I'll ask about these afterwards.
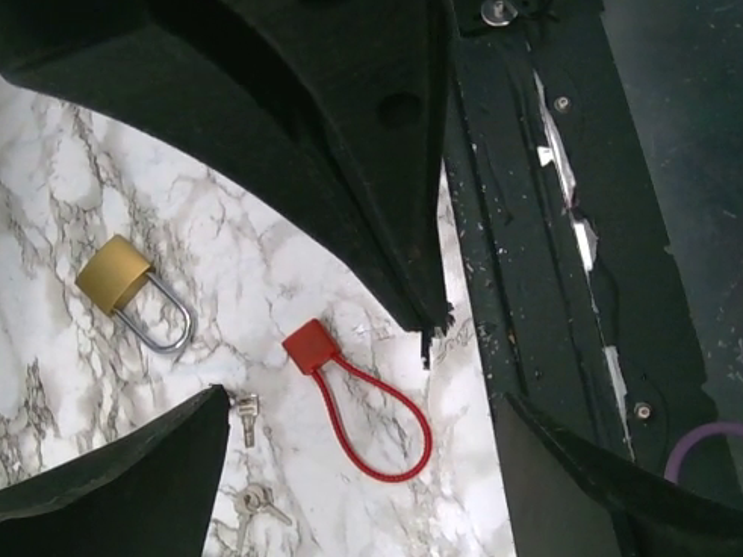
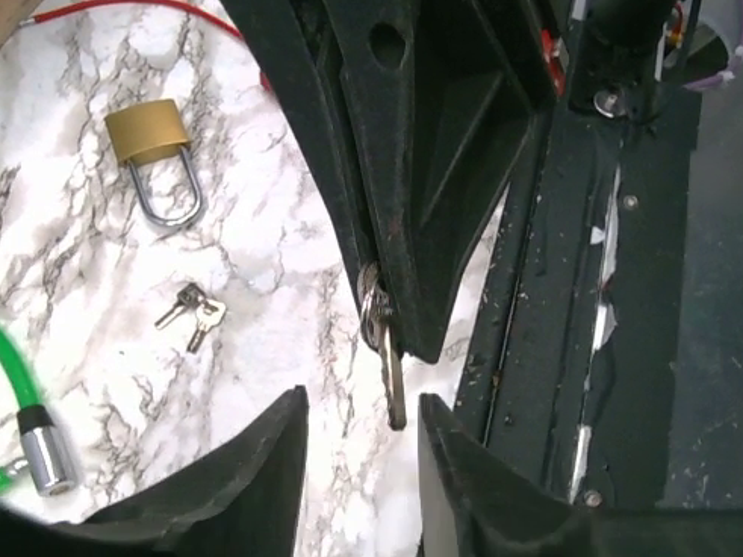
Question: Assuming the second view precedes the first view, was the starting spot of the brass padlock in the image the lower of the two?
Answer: no

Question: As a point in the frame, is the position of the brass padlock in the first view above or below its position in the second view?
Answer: below

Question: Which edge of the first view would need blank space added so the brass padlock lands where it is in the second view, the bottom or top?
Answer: bottom

